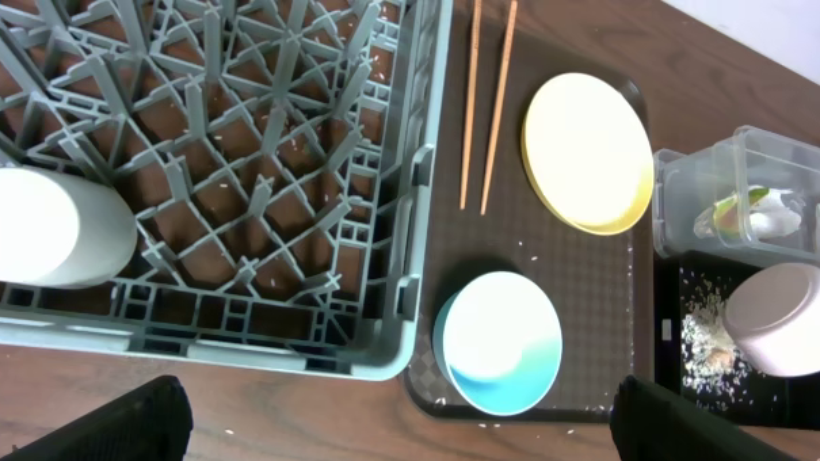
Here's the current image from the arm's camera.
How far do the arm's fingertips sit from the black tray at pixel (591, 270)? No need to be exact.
442 mm
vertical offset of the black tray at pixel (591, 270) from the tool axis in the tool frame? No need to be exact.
down 165 mm
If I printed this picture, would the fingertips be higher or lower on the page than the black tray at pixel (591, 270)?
lower
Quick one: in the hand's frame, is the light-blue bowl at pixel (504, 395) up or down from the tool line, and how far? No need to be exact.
down 220 mm
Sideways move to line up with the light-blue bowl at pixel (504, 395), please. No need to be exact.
right 98 mm
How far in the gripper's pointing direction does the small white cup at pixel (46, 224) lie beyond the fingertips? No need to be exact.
133 mm
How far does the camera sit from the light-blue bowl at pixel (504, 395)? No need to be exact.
390 mm
